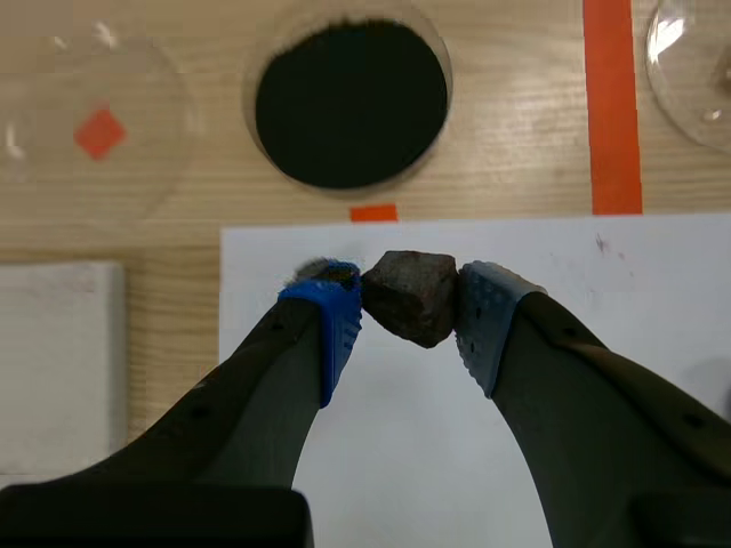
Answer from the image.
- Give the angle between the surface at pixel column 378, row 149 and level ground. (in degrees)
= 1
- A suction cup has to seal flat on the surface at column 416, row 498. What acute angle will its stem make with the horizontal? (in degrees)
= 89
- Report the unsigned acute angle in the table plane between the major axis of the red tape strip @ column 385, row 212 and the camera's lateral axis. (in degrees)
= 0
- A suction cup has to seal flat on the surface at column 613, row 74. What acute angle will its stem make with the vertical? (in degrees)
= 0
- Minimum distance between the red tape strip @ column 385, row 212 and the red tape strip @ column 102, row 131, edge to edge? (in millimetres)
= 111
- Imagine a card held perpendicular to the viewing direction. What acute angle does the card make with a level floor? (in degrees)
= 7
